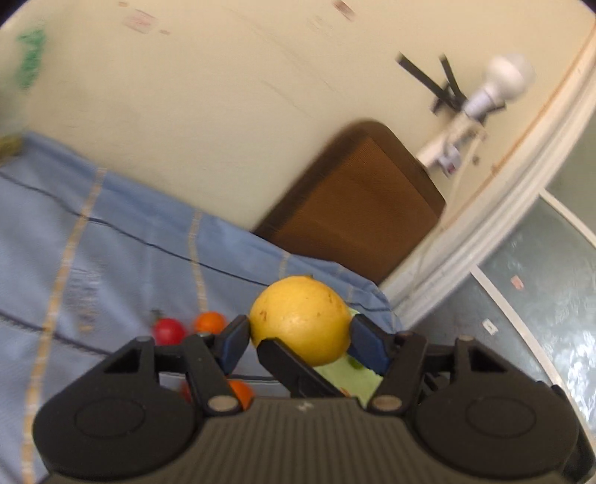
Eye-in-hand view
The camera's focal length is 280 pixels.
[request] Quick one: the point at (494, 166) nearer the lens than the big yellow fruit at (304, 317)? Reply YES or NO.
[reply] NO.
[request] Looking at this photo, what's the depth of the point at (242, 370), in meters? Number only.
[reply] 0.26
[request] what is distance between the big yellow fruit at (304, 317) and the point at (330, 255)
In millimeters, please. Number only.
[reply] 410
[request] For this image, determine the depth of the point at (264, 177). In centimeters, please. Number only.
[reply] 41
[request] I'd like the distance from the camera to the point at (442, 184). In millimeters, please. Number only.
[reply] 548
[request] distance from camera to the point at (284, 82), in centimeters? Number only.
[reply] 32
